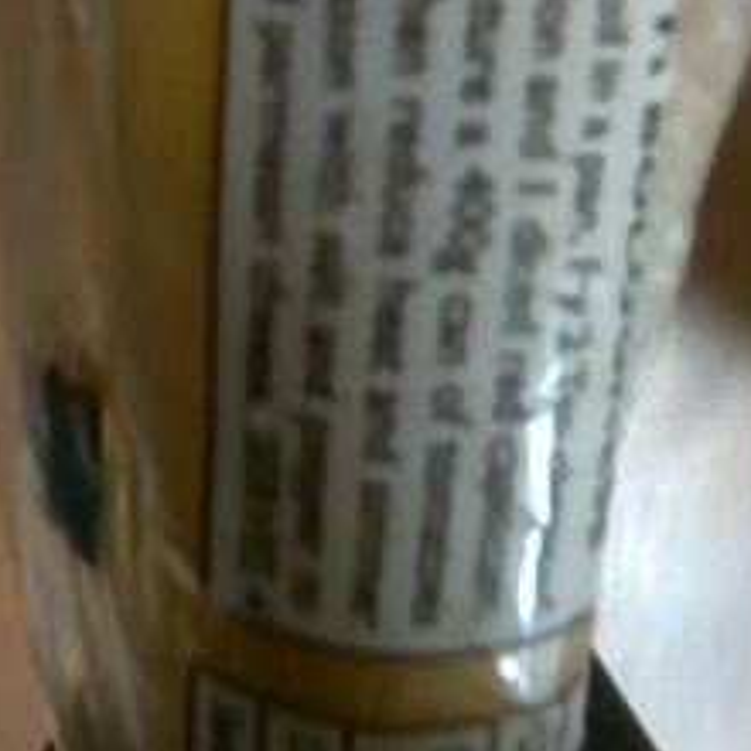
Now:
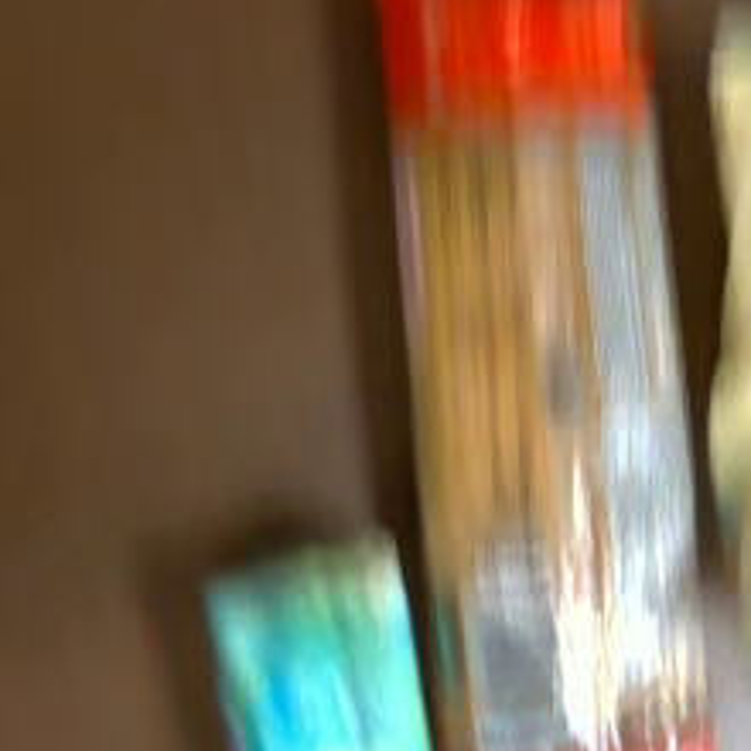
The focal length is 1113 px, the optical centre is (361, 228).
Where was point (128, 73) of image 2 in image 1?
out of view
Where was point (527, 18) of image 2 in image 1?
out of view
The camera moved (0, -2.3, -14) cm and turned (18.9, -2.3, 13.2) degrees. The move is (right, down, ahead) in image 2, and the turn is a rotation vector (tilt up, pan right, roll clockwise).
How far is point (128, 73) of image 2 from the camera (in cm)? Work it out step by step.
Same point in image 1: out of view, so can't triangulate
Depth ≈ 31.1 cm
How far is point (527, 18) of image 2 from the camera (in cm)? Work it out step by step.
Same point in image 1: out of view, so can't triangulate
Depth ≈ 31.0 cm
